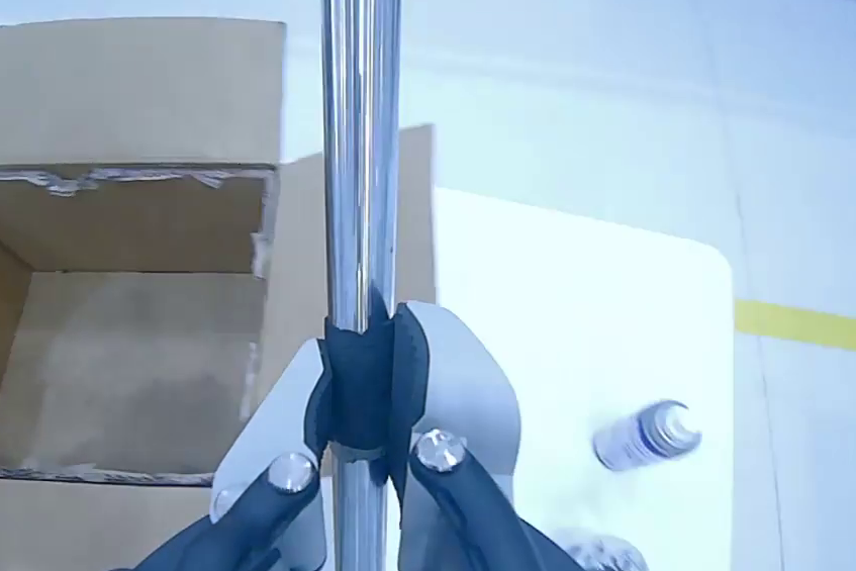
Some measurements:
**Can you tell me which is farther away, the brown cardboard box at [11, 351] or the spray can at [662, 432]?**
brown cardboard box

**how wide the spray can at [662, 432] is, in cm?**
4.0

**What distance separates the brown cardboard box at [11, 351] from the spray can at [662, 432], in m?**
0.590

